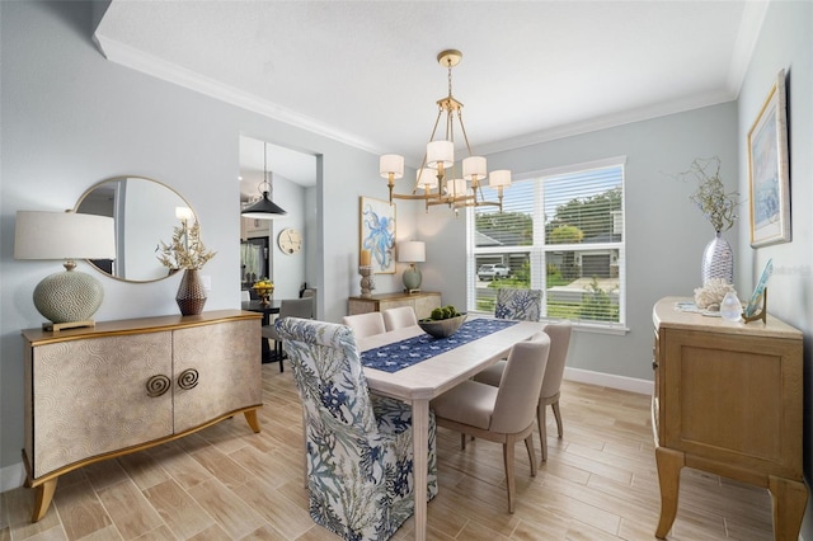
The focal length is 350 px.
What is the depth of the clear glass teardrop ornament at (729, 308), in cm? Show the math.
Edges: (731, 290), (731, 321)
Real size ≈ 14.1 cm
Size in the image = 321 − 290 = 31 px
Distance = focal length × real size ÷ size in the image = 350 × 14.1 ÷ 31 = 159.2 cm
